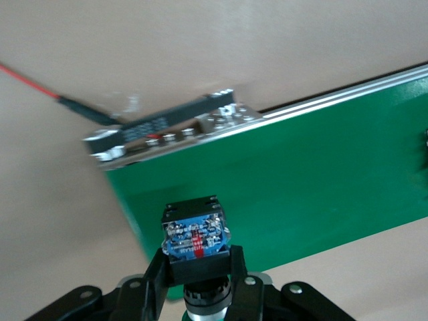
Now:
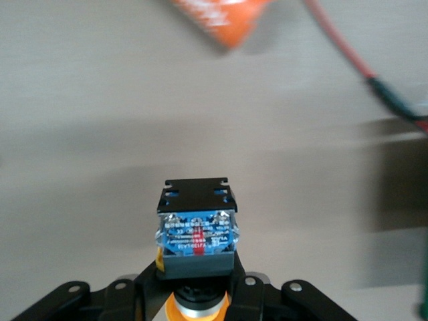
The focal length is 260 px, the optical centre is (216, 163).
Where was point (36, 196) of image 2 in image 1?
out of view
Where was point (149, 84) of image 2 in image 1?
out of view
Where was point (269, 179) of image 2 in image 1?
[13, 203]
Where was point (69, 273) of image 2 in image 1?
out of view
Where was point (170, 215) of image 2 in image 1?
moved
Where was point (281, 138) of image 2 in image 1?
[3, 167]
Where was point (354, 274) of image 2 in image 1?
[141, 263]
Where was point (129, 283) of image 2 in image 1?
on the gripper
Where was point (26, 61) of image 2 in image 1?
out of view
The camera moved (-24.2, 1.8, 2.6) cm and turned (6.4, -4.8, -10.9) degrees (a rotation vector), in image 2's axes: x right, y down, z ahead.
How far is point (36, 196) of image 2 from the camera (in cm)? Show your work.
Same point in image 1: out of view, so can't triangulate
Estimated depth ~ 24.7 cm
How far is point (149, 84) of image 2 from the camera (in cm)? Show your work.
Same point in image 1: out of view, so can't triangulate
Estimated depth ~ 22.0 cm
